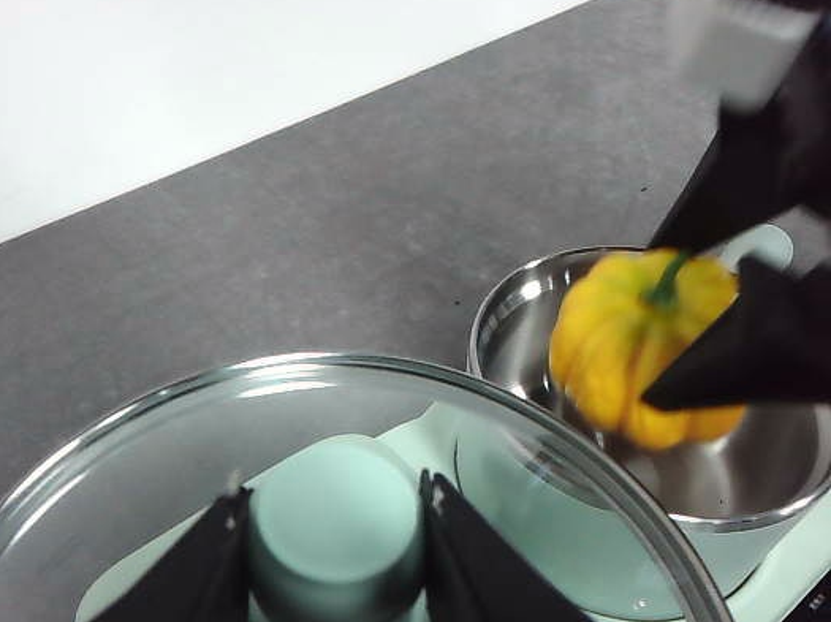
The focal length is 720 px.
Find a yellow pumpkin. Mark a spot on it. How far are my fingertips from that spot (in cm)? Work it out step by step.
Where the fingertips would meet: pixel (341, 504), depth ≈ 12.3 cm
Yellow pumpkin: pixel (638, 307), depth ≈ 27.7 cm
Forward = object depth − fingertip depth = 27.7 − 12.3 = 15.4 cm
Right of the fingertips ≈ 11.5 cm
Down from the fingertips ≈ -3.9 cm
Distance = √(forward² + right² + down²) = √(15.4² + 11.5² + (-3.9)²) = 19.6 cm
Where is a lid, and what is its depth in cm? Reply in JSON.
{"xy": [65, 543], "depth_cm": 15.4}
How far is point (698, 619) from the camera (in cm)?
14.5
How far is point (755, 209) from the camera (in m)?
0.26
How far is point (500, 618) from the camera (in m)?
0.08
